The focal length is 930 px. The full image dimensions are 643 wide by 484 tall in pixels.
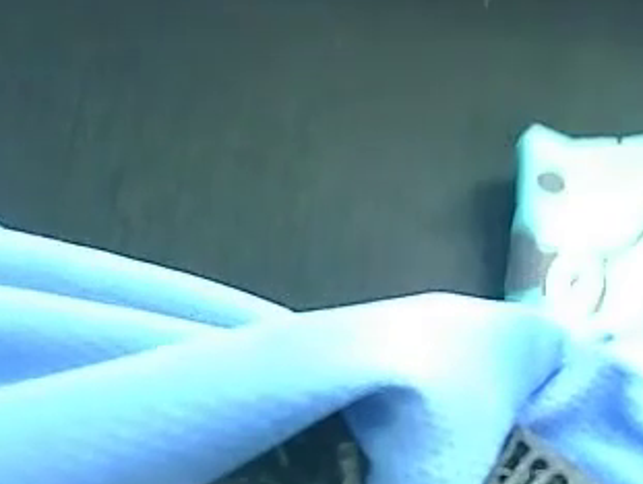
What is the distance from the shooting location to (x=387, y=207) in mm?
334

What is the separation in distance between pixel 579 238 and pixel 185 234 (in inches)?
5.29

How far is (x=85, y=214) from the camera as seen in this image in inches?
13.08

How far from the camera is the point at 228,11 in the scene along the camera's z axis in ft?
1.157

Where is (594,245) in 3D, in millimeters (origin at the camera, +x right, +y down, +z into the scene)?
(91, 1, 304)

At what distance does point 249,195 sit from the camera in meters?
0.335

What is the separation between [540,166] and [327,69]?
88 millimetres

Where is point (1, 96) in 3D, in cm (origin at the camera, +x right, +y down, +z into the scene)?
(-10.7, -4.9, 34.4)

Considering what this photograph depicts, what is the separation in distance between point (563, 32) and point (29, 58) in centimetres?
19.2

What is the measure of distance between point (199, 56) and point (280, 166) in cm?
4.9

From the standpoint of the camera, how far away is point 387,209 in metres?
0.333

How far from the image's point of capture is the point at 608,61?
0.349 metres

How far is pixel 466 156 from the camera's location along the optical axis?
33.9 cm

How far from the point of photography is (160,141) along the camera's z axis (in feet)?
1.115

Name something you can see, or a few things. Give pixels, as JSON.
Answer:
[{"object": "blue shirt", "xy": [63, 385]}]
